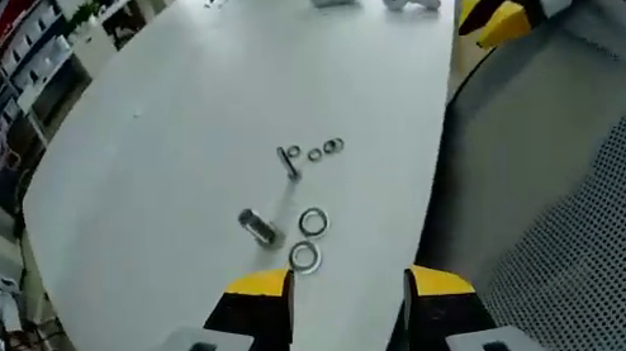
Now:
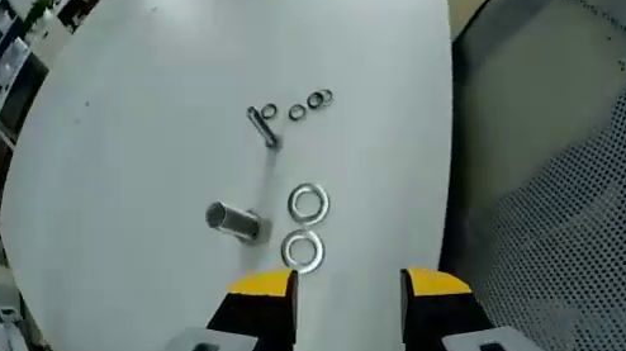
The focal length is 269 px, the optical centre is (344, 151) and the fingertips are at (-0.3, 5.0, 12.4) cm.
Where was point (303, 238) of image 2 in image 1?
[307, 248]
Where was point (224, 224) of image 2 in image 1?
[251, 226]
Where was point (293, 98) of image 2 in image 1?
[312, 142]
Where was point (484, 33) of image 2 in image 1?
[474, 92]
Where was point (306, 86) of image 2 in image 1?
[323, 134]
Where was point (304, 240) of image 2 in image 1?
[308, 249]
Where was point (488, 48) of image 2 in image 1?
[476, 106]
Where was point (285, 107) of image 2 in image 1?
[306, 149]
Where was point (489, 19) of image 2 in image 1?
[480, 80]
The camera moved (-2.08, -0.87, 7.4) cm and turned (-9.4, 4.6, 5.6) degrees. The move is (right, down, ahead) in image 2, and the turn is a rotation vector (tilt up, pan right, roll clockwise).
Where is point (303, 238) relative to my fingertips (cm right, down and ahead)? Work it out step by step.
In image 1: (307, 248)
Lens distortion: too large to triangulate
Depth: about 21.6 cm
Right of the camera: about -3.4 cm
Down from the camera: about 7.4 cm
From the fingertips = (right, down, depth) - fingertips = (-3.4, 7.4, 21.6) - (-0.3, 5.0, 12.4) = (-3.1, 2.4, 9.2) cm
Between the fingers? no
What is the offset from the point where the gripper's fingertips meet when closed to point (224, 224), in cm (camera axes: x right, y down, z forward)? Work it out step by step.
In image 1: (251, 226)
Lens distortion: large, but it mostly cancels out here
With the camera's turn undone = (251, 226) rotated by (9.4, -4.6, -5.6) degrees = (235, 191)
Disparity in y = 191 - 224 = -33 px
Pixels from centre = 191 - 151 = 40 px
Depth = (focal length * move down - pixels from centre * move ahead) / disparity = (269 * (-0.87) - 40 * 7.4) / (-33) = (-234.03 - 296) / (-33) = -530.03 / (-33) = 16.1 cm
Right of the camera: about -7.9 cm
Down from the camera: about 4.9 cm
From the fingertips = (right, down, depth) - fingertips = (-7.9, 4.9, 16.1) - (-0.3, 5.0, 12.4) = (-7.6, -0.1, 3.7) cm
Between the fingers? no
